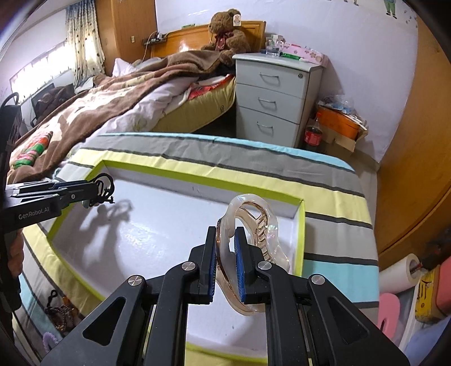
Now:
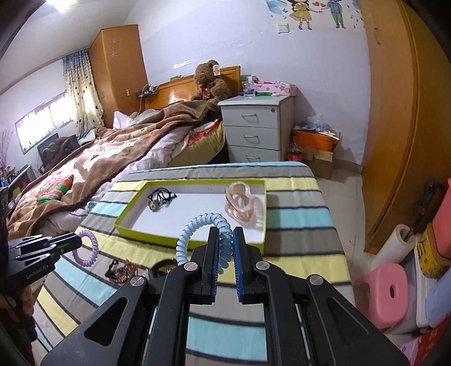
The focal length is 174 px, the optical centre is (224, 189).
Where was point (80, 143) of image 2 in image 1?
[77, 91]
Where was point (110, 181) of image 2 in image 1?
[83, 141]
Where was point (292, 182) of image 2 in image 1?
[336, 199]
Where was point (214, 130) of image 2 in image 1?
[223, 86]
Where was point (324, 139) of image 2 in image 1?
[349, 125]
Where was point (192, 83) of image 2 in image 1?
[206, 33]
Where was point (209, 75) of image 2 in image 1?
[228, 24]
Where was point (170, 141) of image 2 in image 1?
[166, 93]
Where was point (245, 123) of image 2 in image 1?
[263, 84]
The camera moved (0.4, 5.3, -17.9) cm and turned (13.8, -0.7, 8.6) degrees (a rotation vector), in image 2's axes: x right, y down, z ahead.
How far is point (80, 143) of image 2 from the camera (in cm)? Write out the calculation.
Same point in image 1: (77, 91)
Lens distortion: too large to triangulate
Estimated depth ≈ 183.5 cm
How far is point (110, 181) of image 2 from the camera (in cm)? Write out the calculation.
Same point in image 1: (83, 141)
Lens distortion: too large to triangulate
Estimated depth ≈ 64.8 cm
